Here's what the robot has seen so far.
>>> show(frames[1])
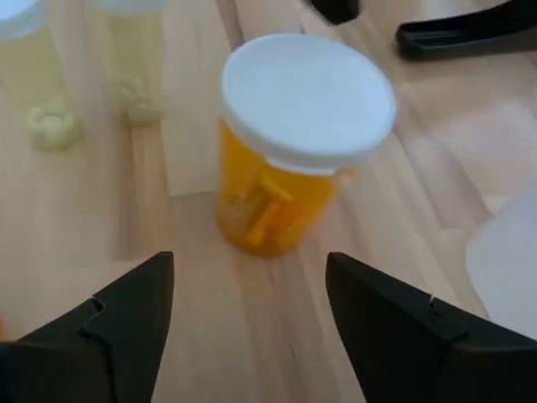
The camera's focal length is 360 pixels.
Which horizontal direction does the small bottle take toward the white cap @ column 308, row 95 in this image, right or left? Right.
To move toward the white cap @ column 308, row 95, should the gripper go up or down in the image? Up.
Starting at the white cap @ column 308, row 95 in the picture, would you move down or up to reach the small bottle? Up.
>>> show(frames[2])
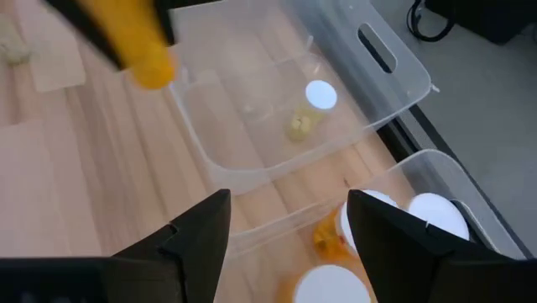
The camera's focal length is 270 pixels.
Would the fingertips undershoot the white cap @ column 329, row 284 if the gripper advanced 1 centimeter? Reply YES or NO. YES.
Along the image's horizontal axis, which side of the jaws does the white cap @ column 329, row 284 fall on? Right.
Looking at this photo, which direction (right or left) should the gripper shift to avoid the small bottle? Left.
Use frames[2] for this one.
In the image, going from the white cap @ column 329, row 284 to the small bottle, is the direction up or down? Up.
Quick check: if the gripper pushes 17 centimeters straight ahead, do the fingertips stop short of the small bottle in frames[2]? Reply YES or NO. NO.
